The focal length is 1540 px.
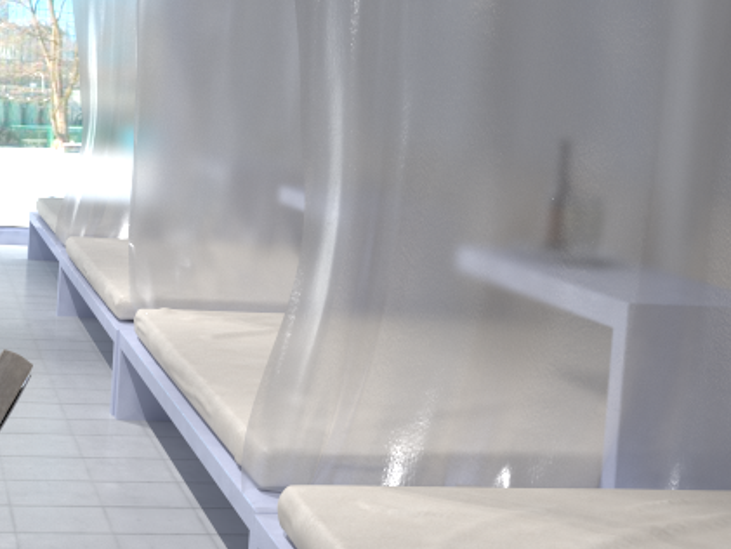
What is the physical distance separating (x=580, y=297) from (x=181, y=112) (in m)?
2.28

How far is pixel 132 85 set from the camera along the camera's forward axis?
7343 mm

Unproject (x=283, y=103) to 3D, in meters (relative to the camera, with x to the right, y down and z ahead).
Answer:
(-0.28, -0.59, 5.32)

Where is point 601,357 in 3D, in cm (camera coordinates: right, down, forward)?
(49, 17, 330)

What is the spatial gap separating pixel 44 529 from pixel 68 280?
351 centimetres

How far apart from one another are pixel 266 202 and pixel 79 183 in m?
2.31

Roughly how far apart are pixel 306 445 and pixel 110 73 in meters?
4.47

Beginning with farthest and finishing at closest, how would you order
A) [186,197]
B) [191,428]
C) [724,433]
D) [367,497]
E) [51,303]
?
1. [51,303]
2. [186,197]
3. [191,428]
4. [724,433]
5. [367,497]

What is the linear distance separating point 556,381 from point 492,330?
0.20 meters

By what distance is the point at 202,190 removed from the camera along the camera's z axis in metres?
5.27

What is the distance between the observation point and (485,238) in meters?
3.19

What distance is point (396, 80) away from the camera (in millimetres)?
3135

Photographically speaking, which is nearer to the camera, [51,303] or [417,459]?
[417,459]

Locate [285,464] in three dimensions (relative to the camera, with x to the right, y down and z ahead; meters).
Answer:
(-0.16, 0.39, 3.17)

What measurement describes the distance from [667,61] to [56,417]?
2.73 metres

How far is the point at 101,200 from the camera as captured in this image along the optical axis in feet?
24.2

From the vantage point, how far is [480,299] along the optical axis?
10.5 feet

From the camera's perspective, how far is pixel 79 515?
4.07 meters

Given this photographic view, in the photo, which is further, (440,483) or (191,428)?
(191,428)

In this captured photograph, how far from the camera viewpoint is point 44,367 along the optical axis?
6033 mm

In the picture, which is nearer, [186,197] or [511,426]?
[511,426]

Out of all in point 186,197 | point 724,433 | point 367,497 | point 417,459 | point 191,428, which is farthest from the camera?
point 186,197

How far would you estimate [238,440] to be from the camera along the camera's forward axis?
345 cm
